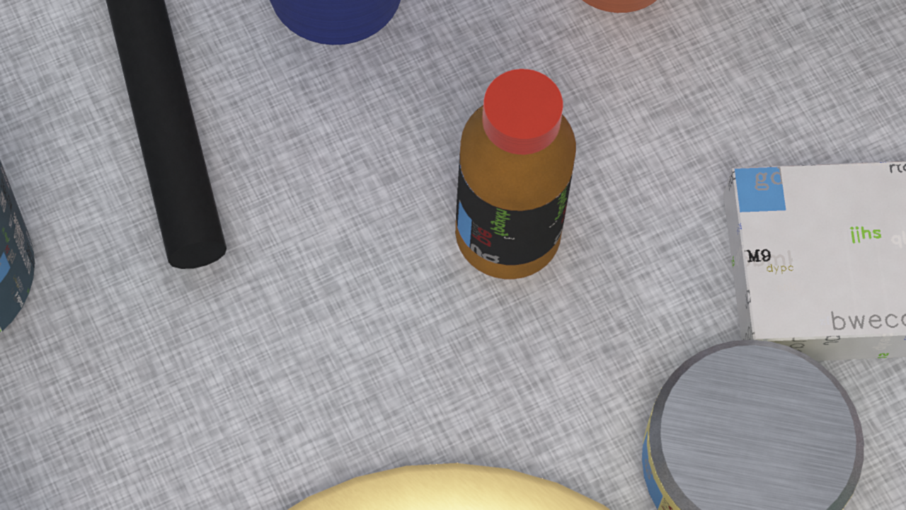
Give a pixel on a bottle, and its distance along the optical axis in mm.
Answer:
[514,176], 792 mm

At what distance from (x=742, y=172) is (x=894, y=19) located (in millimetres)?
123

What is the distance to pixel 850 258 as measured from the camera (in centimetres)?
85.0

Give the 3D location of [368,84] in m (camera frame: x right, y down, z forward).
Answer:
(-0.037, -0.075, 0.908)

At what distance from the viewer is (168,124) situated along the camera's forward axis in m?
0.87

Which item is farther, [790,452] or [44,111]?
[44,111]

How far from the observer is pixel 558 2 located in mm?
928

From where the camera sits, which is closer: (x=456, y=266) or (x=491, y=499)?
(x=491, y=499)

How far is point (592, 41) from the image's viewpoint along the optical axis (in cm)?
92.0

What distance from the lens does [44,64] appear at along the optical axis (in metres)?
0.91

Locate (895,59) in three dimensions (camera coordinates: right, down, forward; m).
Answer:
(0.198, -0.087, 0.920)

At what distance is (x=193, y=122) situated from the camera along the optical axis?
879mm

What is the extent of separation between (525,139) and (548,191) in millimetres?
37

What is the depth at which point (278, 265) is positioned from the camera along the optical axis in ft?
2.86

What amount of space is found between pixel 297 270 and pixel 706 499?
0.20 meters

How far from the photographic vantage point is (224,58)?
0.91 metres

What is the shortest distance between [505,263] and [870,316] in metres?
0.15
